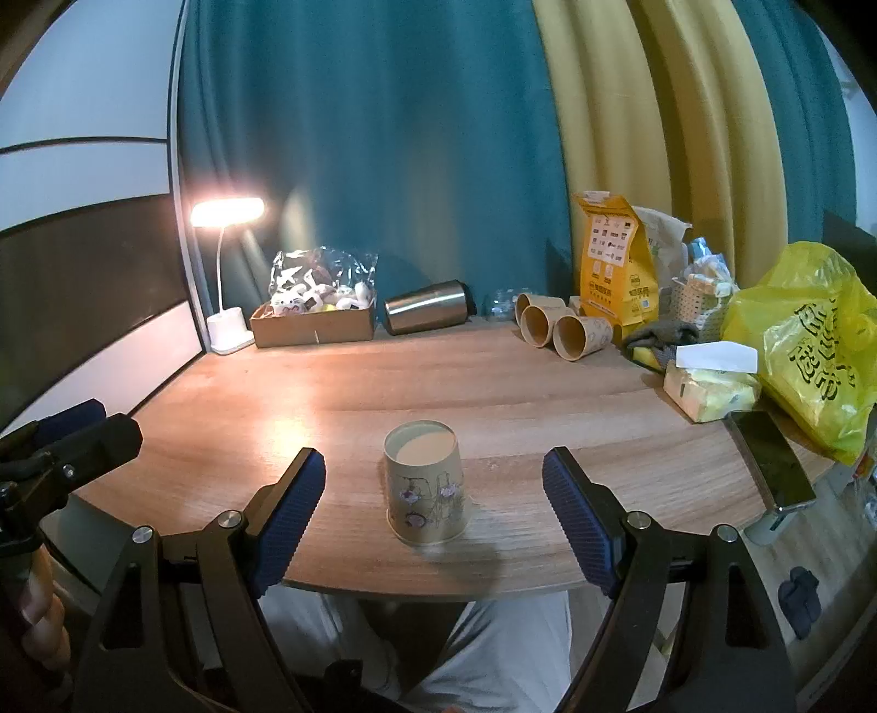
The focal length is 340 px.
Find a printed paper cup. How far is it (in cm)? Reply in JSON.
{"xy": [425, 483], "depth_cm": 21.7}
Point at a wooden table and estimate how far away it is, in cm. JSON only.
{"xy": [493, 384], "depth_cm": 45.7}
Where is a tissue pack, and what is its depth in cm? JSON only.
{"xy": [710, 384], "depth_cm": 30.2}
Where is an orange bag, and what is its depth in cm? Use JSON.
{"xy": [613, 269], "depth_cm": 49.0}
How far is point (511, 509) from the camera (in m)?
0.263
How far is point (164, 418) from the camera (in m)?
0.400
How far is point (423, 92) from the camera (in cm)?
51.2
